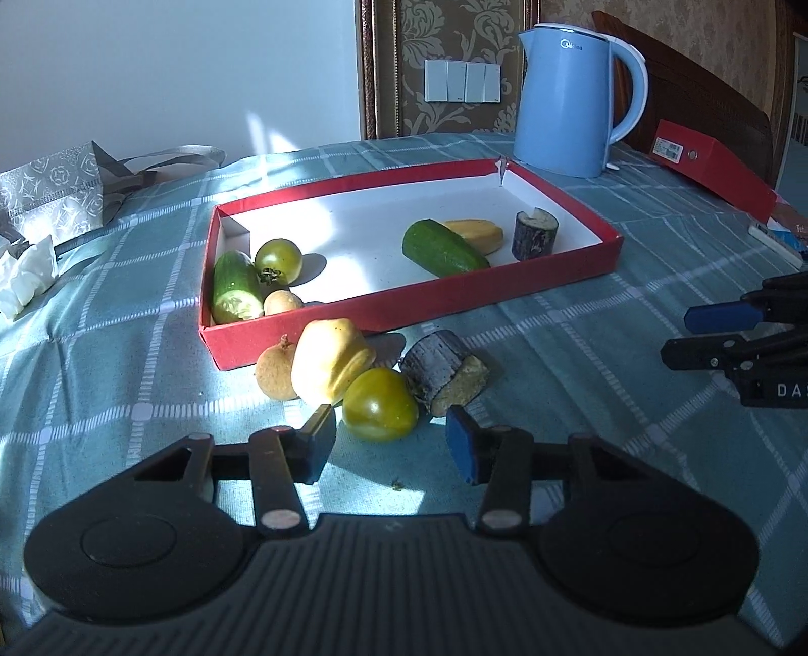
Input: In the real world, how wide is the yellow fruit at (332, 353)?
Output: 41 millimeters
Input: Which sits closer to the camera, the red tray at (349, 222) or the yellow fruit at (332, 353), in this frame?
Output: The yellow fruit
